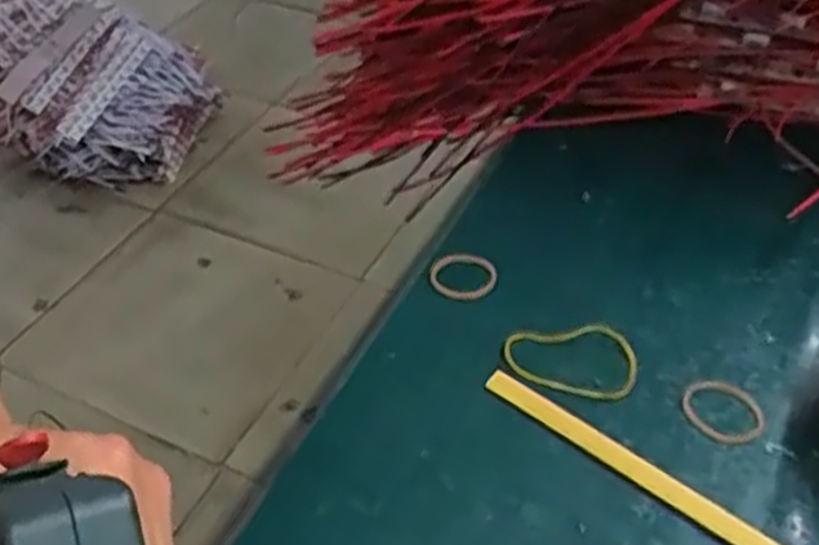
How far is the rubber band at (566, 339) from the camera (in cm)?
39.8
